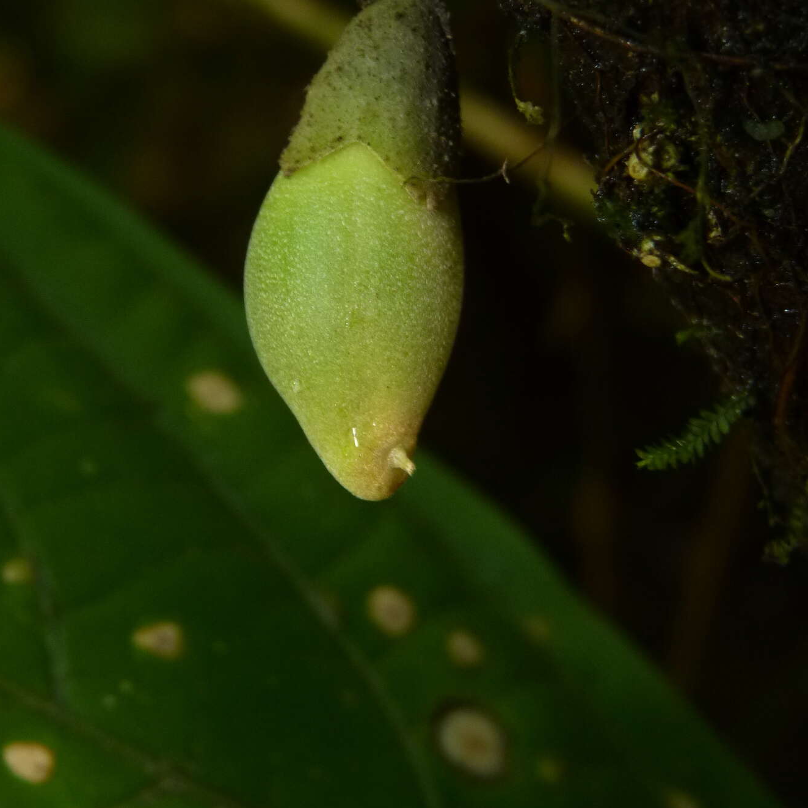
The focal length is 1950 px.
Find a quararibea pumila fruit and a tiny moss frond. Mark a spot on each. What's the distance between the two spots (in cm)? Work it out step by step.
Quararibea pumila fruit: pixel (366, 243), depth ≈ 15.5 cm
Tiny moss frond: pixel (697, 435), depth ≈ 16.2 cm
Gap across the image ≈ 3.2 cm
Depth gap = 16.2 - 15.5 = 0.7 cm
Total distance = √(gap across the image² + depth gap²) = √(3.2² + 0.7²) = 3.3 cm
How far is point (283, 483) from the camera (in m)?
0.232
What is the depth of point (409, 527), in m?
0.234
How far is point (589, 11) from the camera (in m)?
0.148
